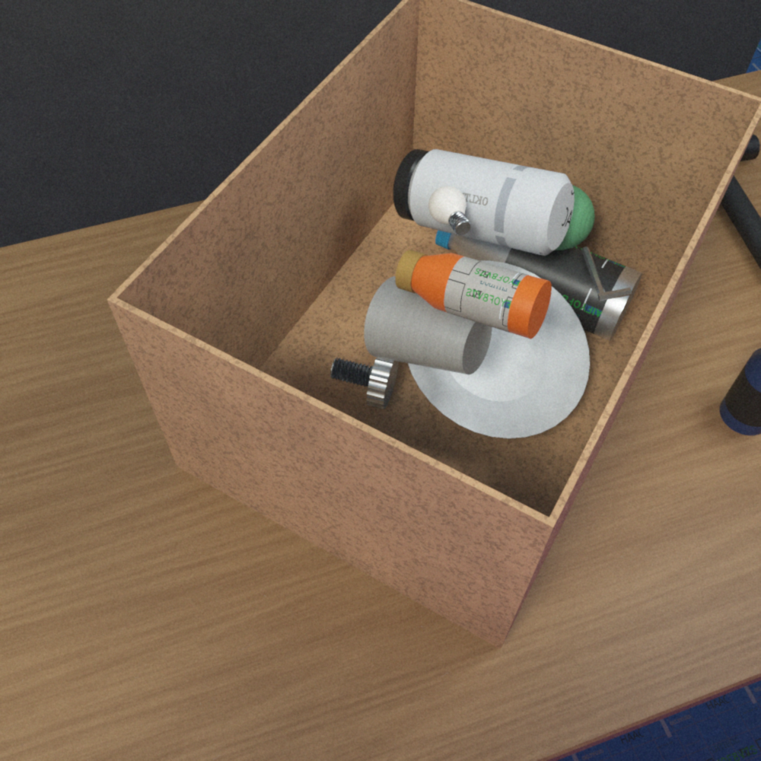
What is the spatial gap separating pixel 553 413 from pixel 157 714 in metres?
0.38

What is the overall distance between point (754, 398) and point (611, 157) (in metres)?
0.24

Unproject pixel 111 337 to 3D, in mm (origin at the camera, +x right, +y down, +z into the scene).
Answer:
(-249, -40, 773)

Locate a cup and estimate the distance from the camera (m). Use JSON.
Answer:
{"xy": [422, 332], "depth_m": 0.619}

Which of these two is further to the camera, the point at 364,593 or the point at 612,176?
the point at 612,176

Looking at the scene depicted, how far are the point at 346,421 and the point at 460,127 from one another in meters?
0.43

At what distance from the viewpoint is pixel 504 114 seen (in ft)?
2.49

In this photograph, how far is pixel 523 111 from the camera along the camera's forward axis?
2.443 ft

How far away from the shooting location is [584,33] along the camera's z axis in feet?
3.85

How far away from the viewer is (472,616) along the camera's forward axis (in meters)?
0.60

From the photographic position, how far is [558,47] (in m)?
0.68

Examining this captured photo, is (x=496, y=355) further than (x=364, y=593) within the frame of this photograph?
Yes

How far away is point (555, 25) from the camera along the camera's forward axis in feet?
3.76

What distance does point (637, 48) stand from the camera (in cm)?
123.1

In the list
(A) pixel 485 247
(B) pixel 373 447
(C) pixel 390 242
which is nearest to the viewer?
(B) pixel 373 447

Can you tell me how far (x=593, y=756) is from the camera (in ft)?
4.27

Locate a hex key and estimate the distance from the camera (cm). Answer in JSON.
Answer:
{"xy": [598, 281], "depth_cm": 70.7}

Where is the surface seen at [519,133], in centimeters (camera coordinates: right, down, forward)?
(12.7, -22.6, 76.5)

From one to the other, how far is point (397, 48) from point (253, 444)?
0.38 m
